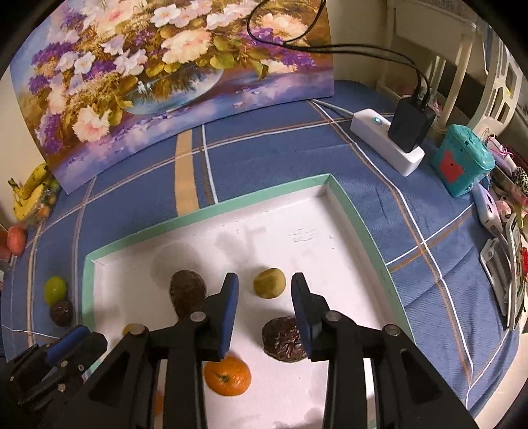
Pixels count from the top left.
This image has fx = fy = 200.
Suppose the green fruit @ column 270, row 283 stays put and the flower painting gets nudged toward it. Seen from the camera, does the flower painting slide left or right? Right.
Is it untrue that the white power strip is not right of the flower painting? Yes.
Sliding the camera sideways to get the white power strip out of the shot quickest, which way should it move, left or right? Left.
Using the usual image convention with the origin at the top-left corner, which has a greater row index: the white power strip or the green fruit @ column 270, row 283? The green fruit.
